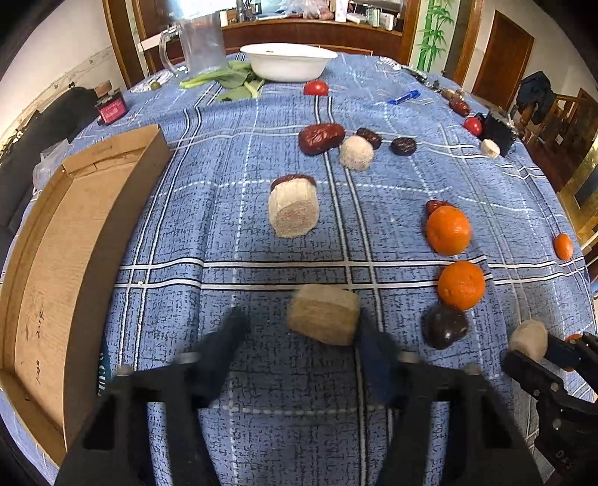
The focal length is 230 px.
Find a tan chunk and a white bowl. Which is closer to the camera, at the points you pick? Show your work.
Tan chunk: pixel (324, 313), depth ≈ 10.1 cm
White bowl: pixel (285, 63), depth ≈ 24.0 cm
Depths: 10.1 < 24.0
Closer: tan chunk
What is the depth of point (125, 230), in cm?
14.1
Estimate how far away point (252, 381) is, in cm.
10.7
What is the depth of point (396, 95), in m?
0.28
